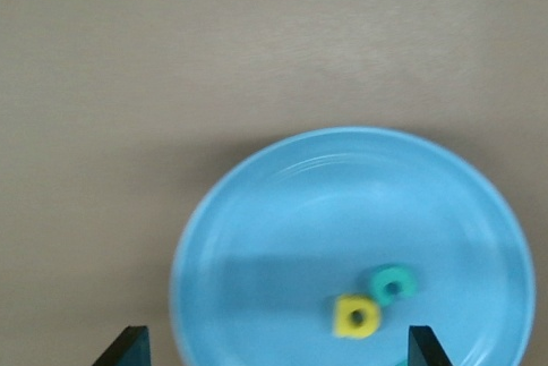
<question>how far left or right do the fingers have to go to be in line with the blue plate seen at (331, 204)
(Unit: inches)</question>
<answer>Right 0.9 in</answer>
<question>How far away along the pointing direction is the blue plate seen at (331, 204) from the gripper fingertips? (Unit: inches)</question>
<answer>3.6 in</answer>
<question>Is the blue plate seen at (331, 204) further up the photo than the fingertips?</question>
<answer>Yes</answer>
